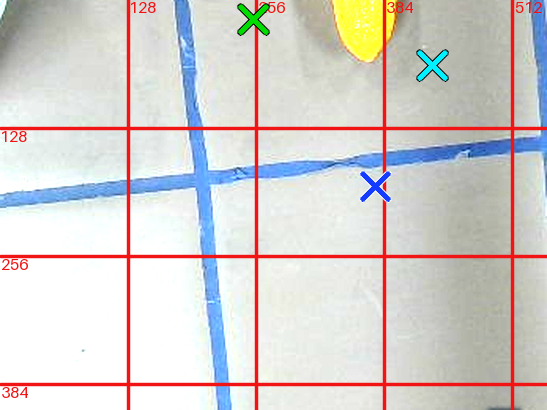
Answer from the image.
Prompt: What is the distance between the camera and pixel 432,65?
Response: Approx. 50.1 cm

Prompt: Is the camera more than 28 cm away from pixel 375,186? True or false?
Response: True

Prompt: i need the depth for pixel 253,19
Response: Approx. 48.6 cm

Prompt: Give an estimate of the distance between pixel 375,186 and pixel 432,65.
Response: Approx. 9.1 cm

